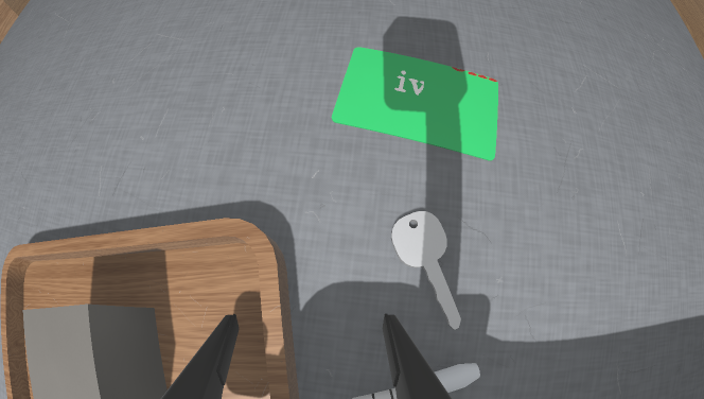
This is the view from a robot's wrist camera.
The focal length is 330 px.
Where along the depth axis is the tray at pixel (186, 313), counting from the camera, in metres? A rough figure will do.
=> 0.13m
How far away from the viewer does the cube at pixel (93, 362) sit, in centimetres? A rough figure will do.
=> 8cm
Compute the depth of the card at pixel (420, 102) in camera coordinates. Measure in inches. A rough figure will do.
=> 7in
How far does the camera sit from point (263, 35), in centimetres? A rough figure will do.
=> 19cm
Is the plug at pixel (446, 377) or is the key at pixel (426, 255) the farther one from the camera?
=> the key
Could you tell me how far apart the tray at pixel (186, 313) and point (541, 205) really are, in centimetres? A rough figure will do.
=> 18cm
